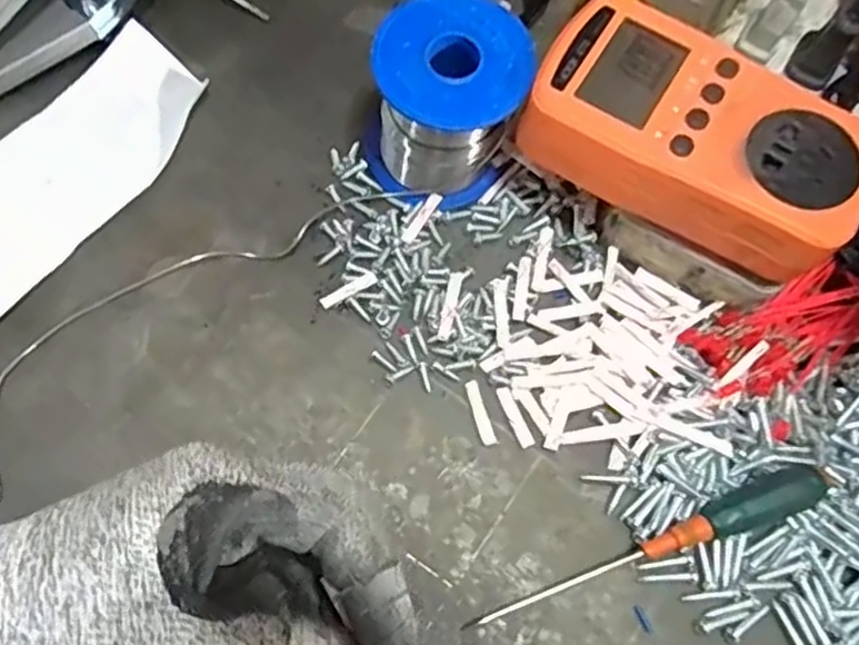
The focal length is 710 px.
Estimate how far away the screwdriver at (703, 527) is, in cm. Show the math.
Opposite edges: (475, 627), (802, 465)
Physical span across the view ≈ 14.2 cm
Span in pixels = sqrt((802 - 475)^2 + (627 - 465)^2) = 365 px
Distance from the camera = focal length * physical span / span in pixels = 710 * 14.2 / 365 = 27.6 cm
